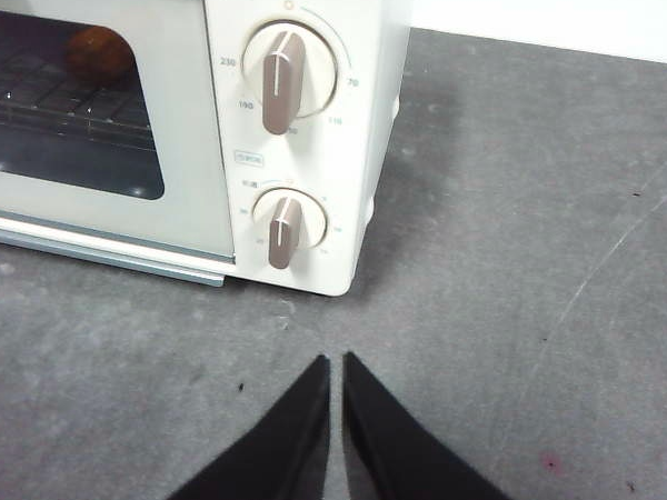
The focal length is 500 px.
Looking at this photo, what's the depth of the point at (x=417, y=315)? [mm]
304 millimeters.
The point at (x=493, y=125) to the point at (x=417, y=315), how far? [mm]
249 millimeters.
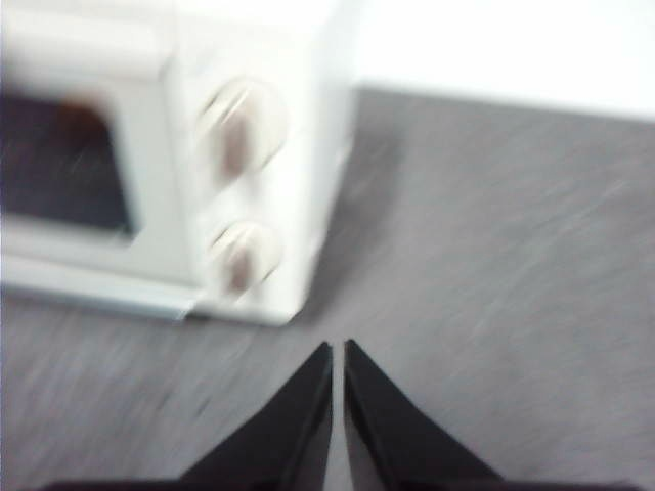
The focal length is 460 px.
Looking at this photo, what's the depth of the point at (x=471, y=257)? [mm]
397 millimeters.
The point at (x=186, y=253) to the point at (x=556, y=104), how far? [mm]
581 millimeters.
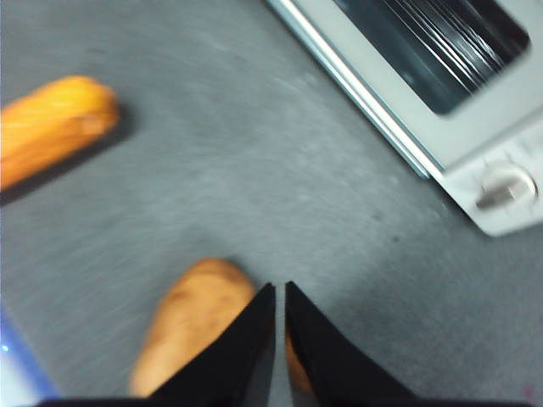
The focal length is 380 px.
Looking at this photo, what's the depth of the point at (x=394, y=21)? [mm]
275 millimeters.
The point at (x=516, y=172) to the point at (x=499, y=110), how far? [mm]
44 millimeters.
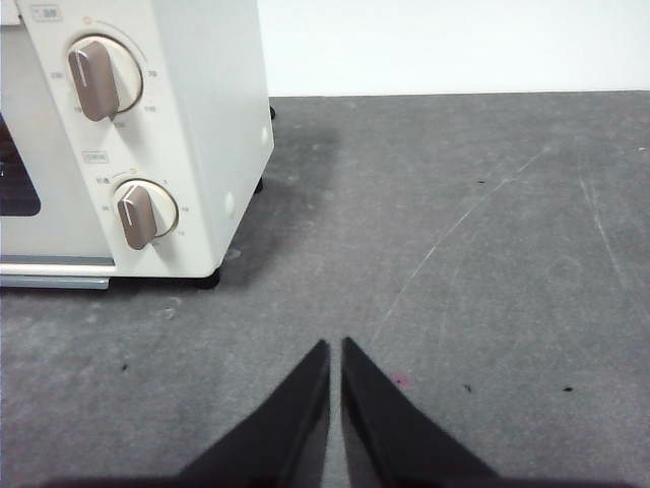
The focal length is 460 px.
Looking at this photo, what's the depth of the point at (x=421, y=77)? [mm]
662 millimeters.
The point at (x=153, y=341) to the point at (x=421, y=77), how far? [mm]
538 millimeters.
